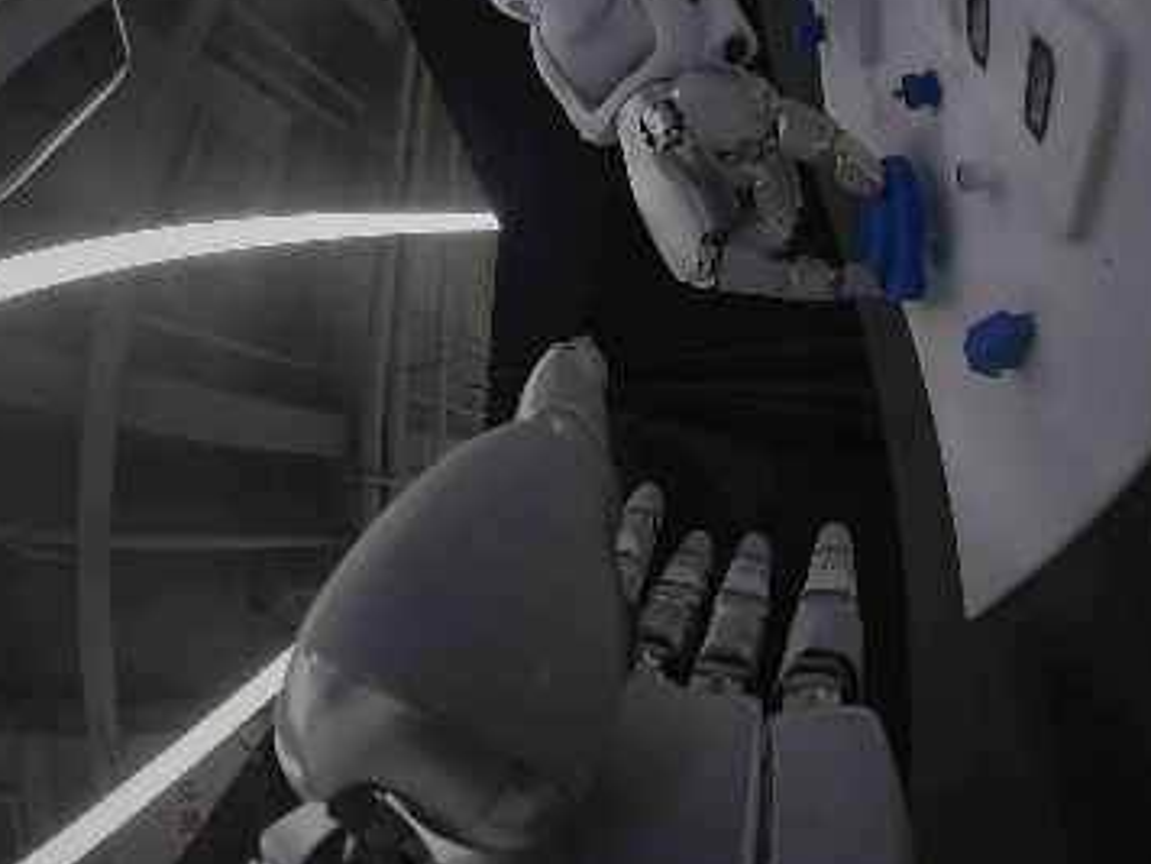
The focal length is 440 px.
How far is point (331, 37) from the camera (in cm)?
242.1
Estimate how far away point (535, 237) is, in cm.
154.9
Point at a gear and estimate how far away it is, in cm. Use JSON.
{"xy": [897, 231], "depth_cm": 18.2}
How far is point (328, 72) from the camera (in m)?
2.409
